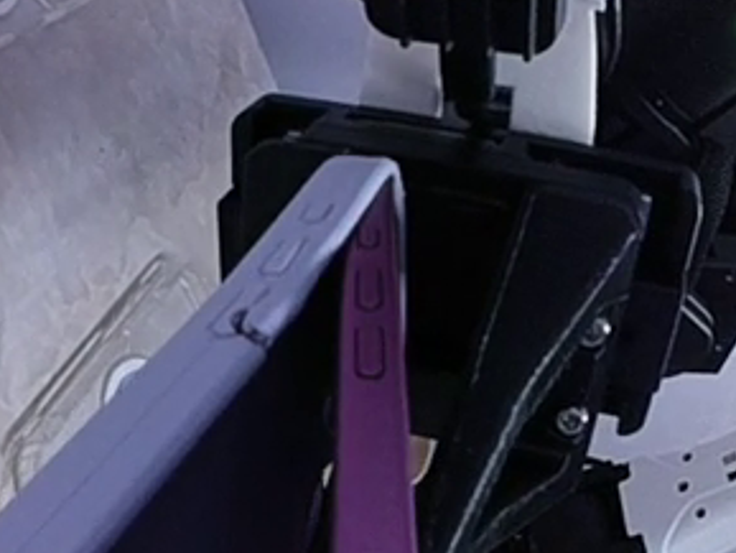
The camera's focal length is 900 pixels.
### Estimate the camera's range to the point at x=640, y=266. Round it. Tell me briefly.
18 centimetres.

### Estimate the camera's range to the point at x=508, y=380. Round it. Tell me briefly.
14 centimetres.

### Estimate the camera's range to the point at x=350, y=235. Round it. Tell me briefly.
12 centimetres.

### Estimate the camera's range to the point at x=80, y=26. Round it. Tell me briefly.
36 centimetres.

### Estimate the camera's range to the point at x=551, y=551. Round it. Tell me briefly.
48 centimetres.

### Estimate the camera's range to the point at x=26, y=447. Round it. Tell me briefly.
26 centimetres.

